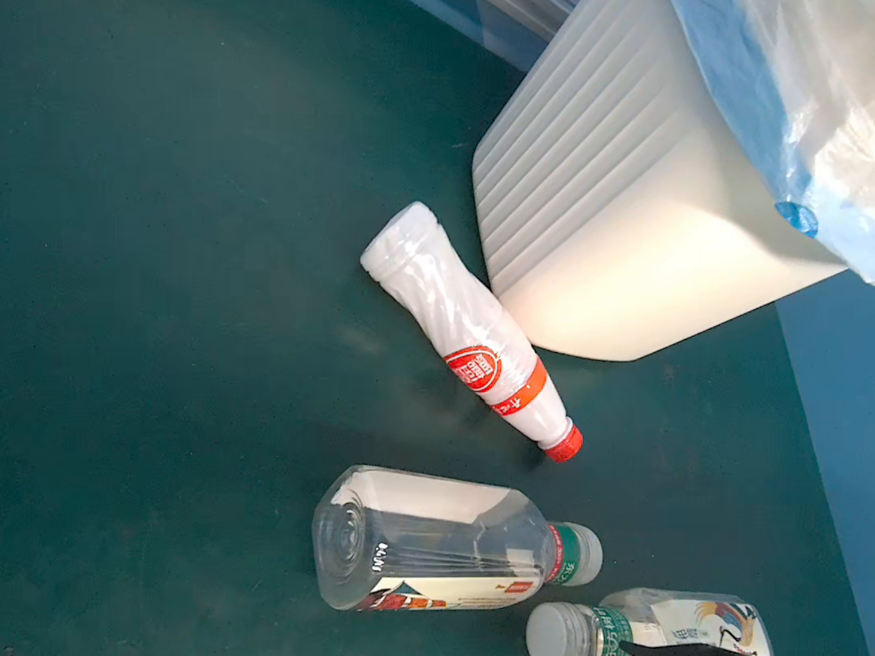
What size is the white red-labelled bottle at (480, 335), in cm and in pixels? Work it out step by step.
Physical span ≈ 20.4 cm
Opposite edges: (386, 226), (578, 450)
Span in pixels = √((578 - 386)² + (450 - 226)²) = 295 px
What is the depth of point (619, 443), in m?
0.49
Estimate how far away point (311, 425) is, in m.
0.33
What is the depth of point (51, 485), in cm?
25.1
